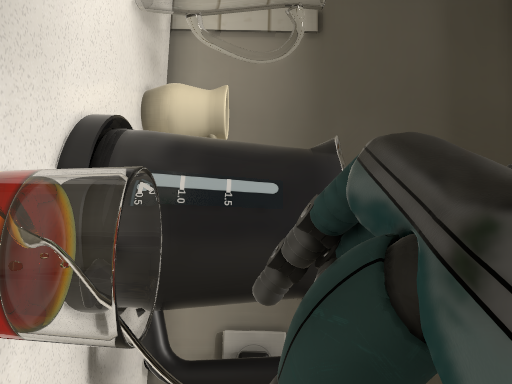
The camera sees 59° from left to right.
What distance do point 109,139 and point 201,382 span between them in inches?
8.08

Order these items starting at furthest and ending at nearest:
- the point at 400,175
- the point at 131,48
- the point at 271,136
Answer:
the point at 271,136
the point at 131,48
the point at 400,175

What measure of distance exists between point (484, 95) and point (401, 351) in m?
0.688

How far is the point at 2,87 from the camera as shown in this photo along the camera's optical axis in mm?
252

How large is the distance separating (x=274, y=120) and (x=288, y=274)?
1.639ft

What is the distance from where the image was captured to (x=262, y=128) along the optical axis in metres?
0.666

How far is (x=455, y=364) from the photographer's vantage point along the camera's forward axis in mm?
68

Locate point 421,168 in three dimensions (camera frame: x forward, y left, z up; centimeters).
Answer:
(10.0, -3.6, 0.5)

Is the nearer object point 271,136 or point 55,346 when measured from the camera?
point 55,346

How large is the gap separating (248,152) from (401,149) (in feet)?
0.824

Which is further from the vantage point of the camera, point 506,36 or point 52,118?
point 506,36

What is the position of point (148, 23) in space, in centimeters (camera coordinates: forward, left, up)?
(56.5, 13.4, 20.9)

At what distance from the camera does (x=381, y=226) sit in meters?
0.108

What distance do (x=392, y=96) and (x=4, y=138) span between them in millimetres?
552

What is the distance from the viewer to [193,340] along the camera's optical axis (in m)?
0.610

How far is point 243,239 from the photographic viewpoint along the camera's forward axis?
0.328 m

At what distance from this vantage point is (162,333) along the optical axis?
0.373 meters

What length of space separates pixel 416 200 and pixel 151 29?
1.826ft

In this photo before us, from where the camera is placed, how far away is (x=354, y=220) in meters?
0.159

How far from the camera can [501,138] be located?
0.660 meters

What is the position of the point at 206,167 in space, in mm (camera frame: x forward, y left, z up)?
(340, 37, 18)

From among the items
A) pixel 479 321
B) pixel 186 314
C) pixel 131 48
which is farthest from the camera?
pixel 186 314

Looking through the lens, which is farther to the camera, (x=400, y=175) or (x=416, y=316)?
(x=400, y=175)
